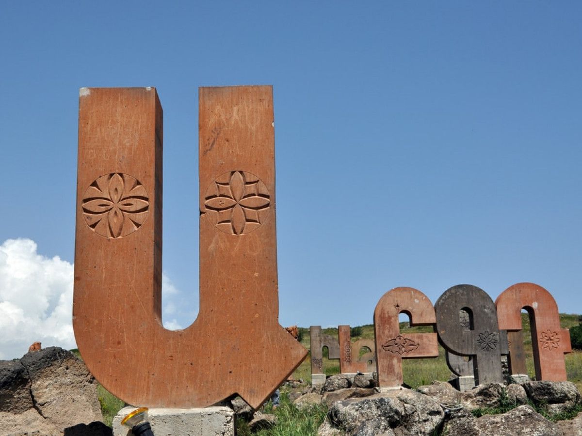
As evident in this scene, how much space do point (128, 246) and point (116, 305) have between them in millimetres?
500

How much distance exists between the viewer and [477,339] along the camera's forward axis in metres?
9.51

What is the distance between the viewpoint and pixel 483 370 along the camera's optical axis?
9570mm

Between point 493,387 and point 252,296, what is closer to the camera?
point 252,296

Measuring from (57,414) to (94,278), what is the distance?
88.3 inches

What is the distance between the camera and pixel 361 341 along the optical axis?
18797 mm

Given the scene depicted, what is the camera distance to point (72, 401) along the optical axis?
22.2ft

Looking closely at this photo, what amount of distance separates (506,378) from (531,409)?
6988mm

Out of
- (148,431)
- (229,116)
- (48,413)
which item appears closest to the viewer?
(148,431)

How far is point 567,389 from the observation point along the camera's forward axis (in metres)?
7.41

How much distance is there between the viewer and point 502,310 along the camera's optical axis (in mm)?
9633

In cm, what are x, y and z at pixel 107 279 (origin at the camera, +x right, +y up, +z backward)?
(-152, -51, -527)

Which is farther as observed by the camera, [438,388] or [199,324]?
[438,388]

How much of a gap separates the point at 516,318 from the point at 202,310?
6.14 m

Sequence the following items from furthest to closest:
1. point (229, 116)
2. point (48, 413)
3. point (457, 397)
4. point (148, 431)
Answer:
point (457, 397) > point (48, 413) > point (229, 116) > point (148, 431)

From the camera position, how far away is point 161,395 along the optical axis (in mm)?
5102

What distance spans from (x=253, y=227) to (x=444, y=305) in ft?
16.0

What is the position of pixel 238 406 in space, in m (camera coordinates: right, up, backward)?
(-0.69, -2.49, -8.40)

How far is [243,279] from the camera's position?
17.2 feet

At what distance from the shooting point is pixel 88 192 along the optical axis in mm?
5492

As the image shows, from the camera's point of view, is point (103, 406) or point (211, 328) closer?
point (211, 328)

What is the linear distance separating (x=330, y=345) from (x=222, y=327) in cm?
1526

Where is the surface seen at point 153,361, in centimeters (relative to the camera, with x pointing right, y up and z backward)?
(-112, -117, -516)
